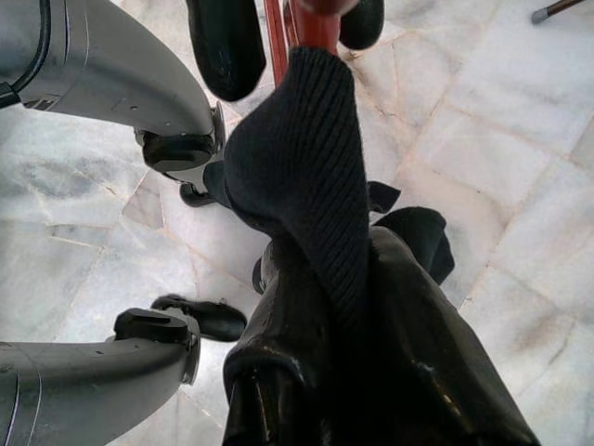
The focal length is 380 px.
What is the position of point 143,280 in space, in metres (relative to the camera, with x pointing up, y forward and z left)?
(-0.124, 0.756, 0.312)

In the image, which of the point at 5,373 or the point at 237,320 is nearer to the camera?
the point at 5,373

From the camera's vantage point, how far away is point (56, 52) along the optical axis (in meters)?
0.226

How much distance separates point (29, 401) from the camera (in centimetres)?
23.1

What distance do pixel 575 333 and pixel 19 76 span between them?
36.41 inches

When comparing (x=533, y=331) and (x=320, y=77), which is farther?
(x=533, y=331)

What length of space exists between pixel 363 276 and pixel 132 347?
13.79 inches

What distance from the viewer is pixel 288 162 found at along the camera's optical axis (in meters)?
0.064

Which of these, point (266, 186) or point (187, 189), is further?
point (187, 189)

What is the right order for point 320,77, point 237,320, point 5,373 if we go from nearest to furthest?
point 320,77, point 5,373, point 237,320

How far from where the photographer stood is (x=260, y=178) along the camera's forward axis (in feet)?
0.233

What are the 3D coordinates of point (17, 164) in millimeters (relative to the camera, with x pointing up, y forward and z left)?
(117, 805, 607)

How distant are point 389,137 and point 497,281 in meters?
0.364

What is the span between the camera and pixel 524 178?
770mm

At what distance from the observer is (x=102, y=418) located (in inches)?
10.99

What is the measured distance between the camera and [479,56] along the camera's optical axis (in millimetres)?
807

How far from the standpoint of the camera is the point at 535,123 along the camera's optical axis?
0.786 metres

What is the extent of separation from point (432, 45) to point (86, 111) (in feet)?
2.494

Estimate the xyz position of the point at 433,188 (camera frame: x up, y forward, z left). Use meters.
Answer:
(0.064, 0.770, -0.281)

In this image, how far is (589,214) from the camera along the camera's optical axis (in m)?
0.757

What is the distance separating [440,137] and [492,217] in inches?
7.69

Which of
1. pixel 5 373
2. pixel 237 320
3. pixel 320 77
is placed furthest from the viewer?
pixel 237 320

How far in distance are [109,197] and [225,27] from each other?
2.483 feet
